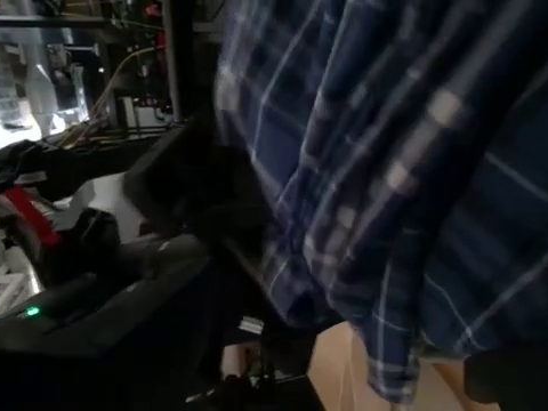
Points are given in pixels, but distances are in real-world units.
- measured distance the spot at pixel 67,292 to the spot at pixel 285,363: 15.2 cm
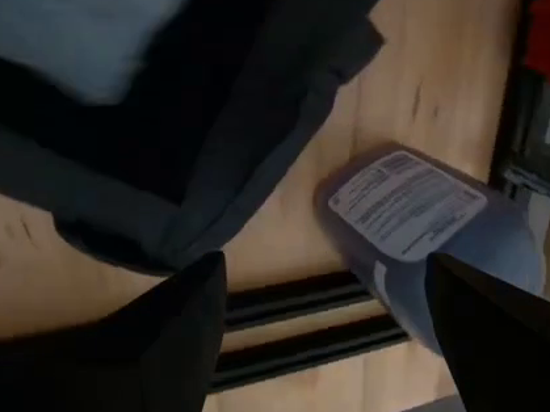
- measured distance the spot at pixel 293,356 to the spot at pixel 541,234: 24.9 cm
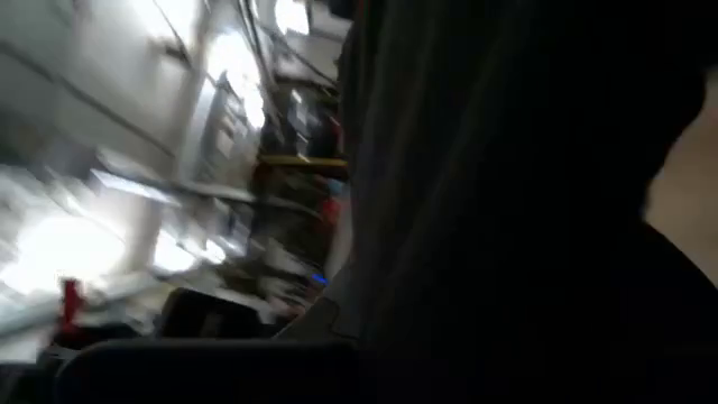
- measured distance the spot at pixel 70,379 to the spot at pixel 329,329: 3.6 cm
